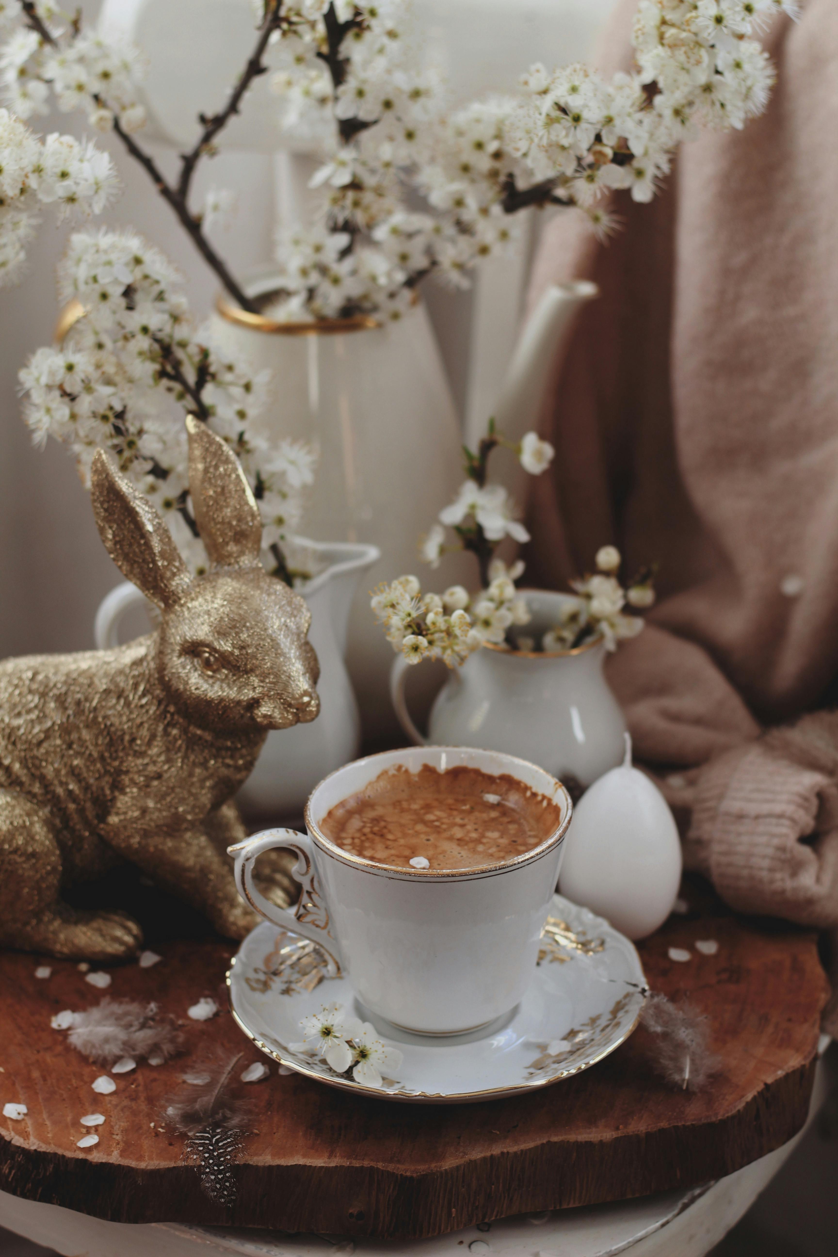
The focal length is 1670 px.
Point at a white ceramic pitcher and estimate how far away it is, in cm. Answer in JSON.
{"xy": [386, 432], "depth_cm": 71.5}
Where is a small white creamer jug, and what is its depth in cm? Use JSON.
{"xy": [336, 690], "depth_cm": 68.3}
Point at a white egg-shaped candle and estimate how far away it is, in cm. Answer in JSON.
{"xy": [622, 852], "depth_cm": 63.3}
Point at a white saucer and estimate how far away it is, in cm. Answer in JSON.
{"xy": [454, 1065], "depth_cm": 57.0}
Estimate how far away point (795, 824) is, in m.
0.656
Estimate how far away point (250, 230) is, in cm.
93.6
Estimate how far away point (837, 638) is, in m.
0.753
